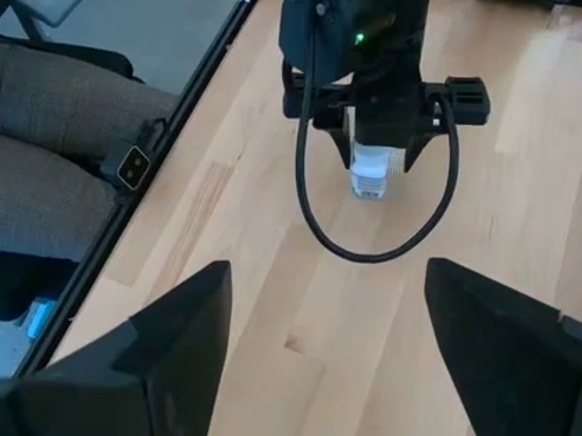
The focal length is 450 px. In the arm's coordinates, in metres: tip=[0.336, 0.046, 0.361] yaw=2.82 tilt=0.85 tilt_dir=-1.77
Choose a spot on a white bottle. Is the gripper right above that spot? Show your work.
White bottle: at (370, 164)
Where the gripper would land: (358, 403)
Error right in the picture ≈ 0.025 m
Error up in the picture ≈ 0.218 m
Picture right, in the arm's axes = (cos(yaw), sin(yaw)) = (cos(2.82), sin(2.82)) = (-0.949, 0.316)
Picture up, in the arm's axes = (-sin(yaw), cos(yaw)) = (-0.316, -0.949)
Move = error right × picture right + error up × picture up = 0.025 × (-0.949, 0.316) + 0.218 × (-0.316, -0.949) = (-0.093, -0.199) m
Target = tip + move = (0.336, 0.046) + (-0.093, -0.199) = (0.243, -0.153) m
Length of the move = √((-0.093)² + (-0.199)²) = 0.220 m
Lined up (within 0.02 m)? 0.220 ≥ 0.02, so no
